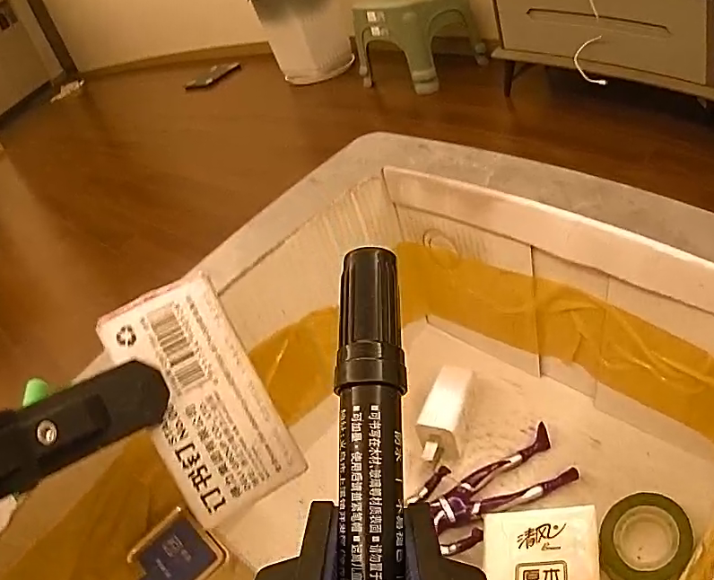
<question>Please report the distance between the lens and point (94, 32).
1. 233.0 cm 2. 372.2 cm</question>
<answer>2.</answer>
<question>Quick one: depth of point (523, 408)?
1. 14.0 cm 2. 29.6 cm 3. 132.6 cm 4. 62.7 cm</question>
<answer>2.</answer>
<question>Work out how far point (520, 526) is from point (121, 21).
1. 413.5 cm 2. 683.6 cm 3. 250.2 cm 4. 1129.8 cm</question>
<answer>1.</answer>
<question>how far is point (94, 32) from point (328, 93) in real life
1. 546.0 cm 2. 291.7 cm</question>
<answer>2.</answer>
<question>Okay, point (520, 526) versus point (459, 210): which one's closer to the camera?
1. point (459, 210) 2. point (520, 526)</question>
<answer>2.</answer>
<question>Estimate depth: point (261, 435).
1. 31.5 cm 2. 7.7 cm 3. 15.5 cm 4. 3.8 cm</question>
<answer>3.</answer>
